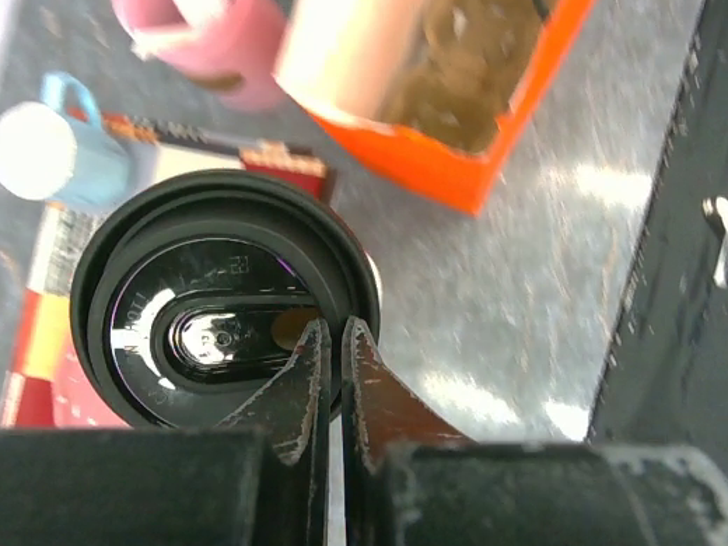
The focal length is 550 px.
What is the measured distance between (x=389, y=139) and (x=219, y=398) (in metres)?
0.163

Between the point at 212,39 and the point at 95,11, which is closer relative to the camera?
the point at 212,39

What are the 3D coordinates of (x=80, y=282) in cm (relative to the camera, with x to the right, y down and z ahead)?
(-7.7, 0.3, 14.6)

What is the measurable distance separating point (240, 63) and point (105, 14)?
254mm

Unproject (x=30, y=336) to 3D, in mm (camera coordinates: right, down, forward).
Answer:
(-366, 70, 586)

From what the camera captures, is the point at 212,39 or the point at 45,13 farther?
the point at 45,13

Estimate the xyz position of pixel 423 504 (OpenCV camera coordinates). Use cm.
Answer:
(0.3, 1.3, 3.2)

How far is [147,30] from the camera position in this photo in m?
0.437

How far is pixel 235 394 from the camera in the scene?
154 millimetres

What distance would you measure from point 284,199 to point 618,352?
418 millimetres

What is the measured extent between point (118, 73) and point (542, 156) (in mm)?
449

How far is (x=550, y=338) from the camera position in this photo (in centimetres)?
49.1

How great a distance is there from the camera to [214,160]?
0.547 m

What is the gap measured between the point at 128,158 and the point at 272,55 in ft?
0.637

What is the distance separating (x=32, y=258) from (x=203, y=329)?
551 mm

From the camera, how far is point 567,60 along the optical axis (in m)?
0.490

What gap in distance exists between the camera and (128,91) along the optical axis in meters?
0.576

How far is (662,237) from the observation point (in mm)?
473

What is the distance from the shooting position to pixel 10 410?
1.934 feet

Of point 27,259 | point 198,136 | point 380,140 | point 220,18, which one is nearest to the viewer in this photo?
point 380,140

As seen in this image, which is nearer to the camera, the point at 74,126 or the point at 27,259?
the point at 74,126

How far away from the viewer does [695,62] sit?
470mm

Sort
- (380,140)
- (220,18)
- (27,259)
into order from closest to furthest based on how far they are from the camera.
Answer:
(380,140)
(220,18)
(27,259)
